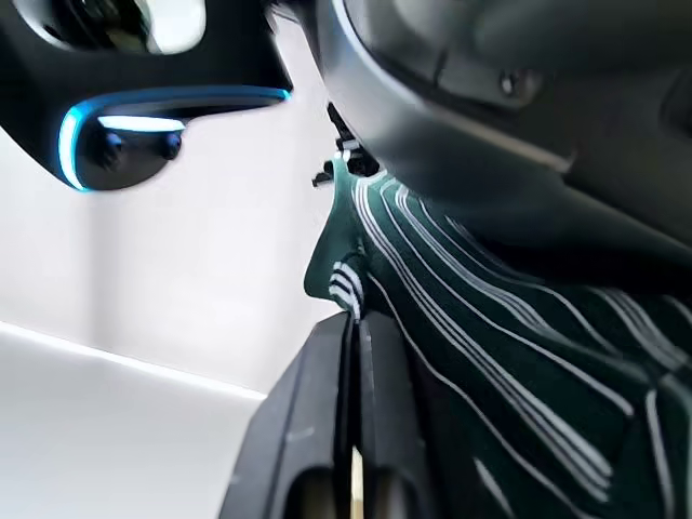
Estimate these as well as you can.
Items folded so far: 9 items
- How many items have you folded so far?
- I have folded 9 items so far.
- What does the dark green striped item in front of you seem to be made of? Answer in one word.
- Fabric
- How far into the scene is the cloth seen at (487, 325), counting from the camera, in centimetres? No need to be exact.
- around 9cm
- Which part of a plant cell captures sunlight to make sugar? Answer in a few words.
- The chloroplast
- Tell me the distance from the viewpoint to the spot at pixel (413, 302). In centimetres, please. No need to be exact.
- around 10cm
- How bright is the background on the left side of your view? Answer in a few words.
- Very bright, nearly white
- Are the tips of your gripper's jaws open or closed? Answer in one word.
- Closed
